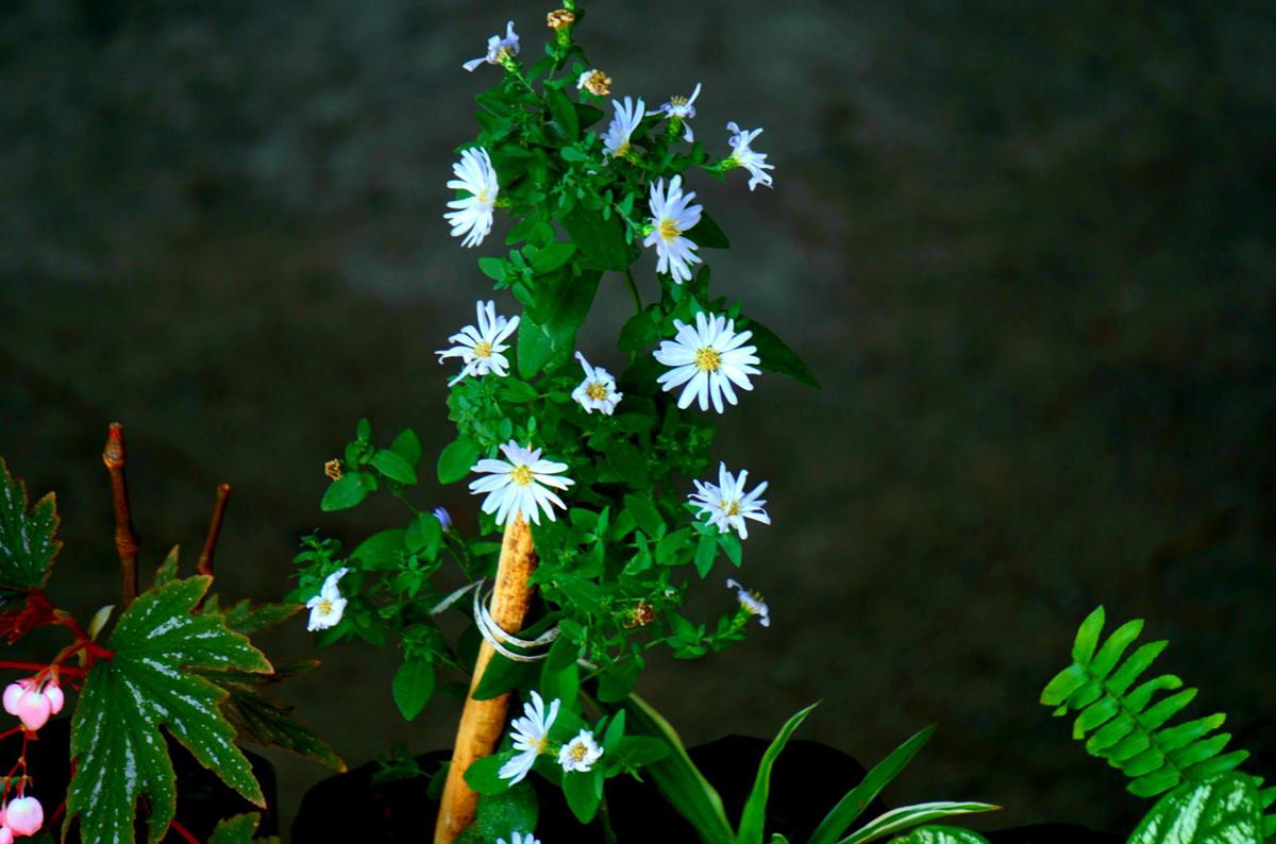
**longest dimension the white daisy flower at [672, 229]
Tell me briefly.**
Best guess, 2.9cm.

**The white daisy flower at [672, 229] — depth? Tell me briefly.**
That's 67.6cm.

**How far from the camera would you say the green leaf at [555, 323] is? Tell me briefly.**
69.2cm from the camera.

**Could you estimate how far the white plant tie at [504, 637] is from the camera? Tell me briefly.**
It's 75.8cm away.

